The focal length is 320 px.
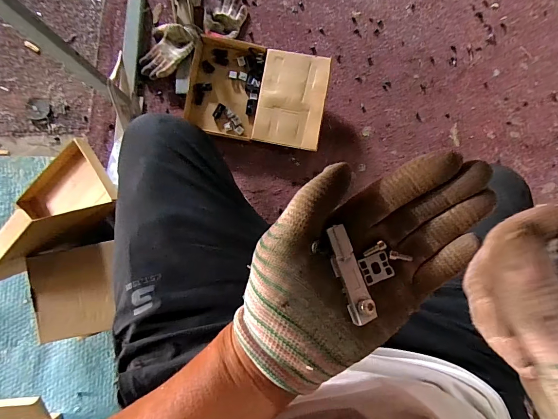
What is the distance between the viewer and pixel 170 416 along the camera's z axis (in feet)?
0.64

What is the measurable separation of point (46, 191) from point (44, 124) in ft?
0.63

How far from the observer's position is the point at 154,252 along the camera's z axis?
35.6 cm

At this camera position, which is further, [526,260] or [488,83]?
[488,83]

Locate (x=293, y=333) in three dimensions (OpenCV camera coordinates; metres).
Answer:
(0.009, 0.074, 0.192)

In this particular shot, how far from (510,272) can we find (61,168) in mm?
961

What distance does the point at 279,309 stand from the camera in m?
0.19

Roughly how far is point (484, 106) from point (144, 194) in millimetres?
968

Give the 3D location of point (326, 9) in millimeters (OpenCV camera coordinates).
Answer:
(141, -584, 932)

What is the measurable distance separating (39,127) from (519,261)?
43.75 inches

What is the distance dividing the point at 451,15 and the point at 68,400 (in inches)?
59.71

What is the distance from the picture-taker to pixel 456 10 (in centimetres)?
93.2

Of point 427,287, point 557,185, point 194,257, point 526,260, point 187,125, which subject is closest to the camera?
point 526,260

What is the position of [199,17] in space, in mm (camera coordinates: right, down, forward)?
(-221, -541, 925)

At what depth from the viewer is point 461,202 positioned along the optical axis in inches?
7.76

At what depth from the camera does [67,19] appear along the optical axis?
3.094 feet

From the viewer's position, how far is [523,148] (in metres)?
0.91

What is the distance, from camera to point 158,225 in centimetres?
36.0

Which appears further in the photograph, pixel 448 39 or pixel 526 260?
pixel 448 39

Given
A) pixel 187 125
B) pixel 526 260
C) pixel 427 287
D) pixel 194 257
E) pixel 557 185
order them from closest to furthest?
1. pixel 526 260
2. pixel 427 287
3. pixel 194 257
4. pixel 187 125
5. pixel 557 185

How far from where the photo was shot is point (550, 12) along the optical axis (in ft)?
3.09

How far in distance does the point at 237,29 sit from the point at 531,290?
0.99m

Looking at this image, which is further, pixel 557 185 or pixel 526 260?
pixel 557 185
